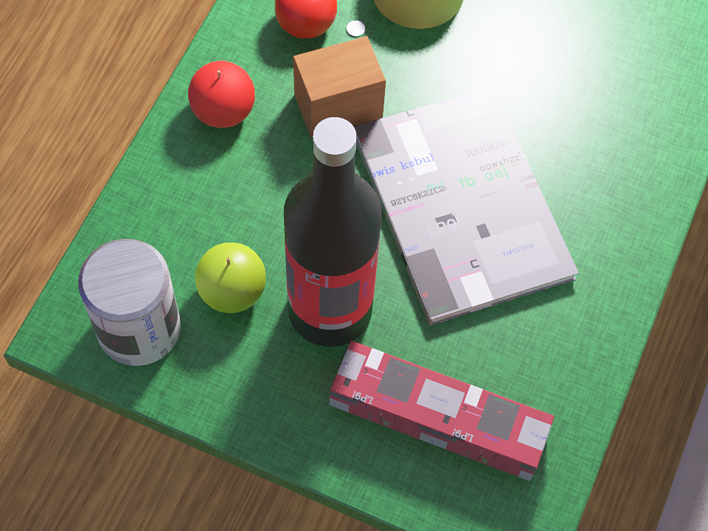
How broad is the can? Roughly is fine. Reply in plain English.
I'd say 72 millimetres.
I need the width of the box seen at column 441, row 410. Roughly is fine. Reply in plain English.
58 millimetres
I'd like the distance from the camera to the box seen at column 441, row 410. Roughly is fine. Reply in plain English.
It's roughly 1109 millimetres from the lens.
